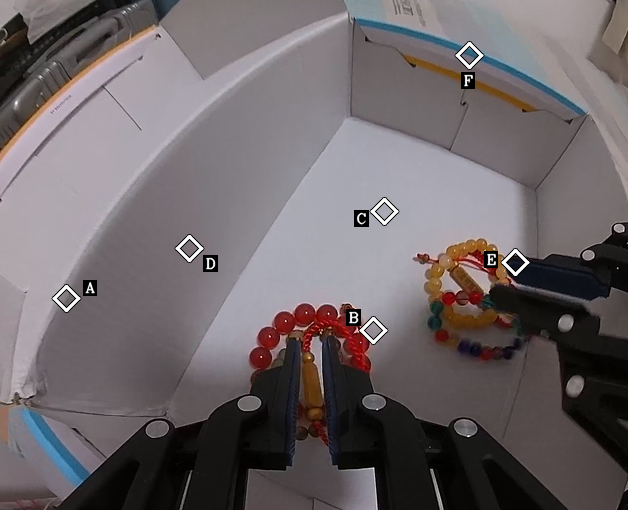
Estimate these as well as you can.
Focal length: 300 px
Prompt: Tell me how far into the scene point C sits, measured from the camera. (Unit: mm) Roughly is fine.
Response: 231 mm.

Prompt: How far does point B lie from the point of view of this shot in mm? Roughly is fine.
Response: 186 mm.

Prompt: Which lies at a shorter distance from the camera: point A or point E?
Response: Point A.

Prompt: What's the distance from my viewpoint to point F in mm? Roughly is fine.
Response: 177 mm.

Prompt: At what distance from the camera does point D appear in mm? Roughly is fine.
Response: 144 mm.

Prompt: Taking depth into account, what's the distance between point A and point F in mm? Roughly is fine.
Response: 299 mm.

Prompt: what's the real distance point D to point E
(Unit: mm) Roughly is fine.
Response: 169 mm.

